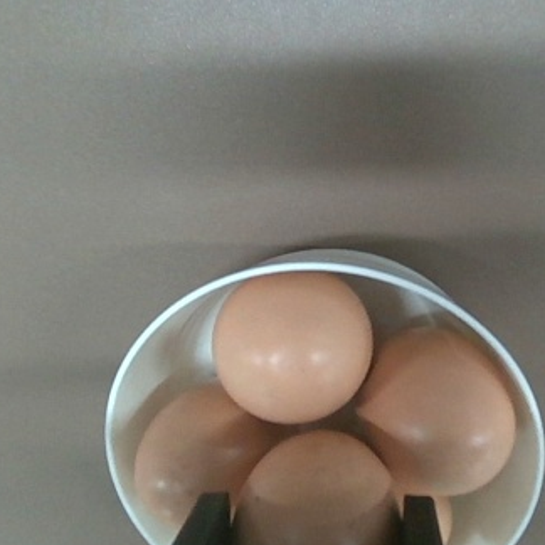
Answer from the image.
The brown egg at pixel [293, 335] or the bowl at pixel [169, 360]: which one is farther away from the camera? It would be the bowl.
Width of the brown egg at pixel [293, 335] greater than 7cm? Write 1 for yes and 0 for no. 0
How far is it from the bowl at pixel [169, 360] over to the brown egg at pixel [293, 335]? Close to 2.2in.
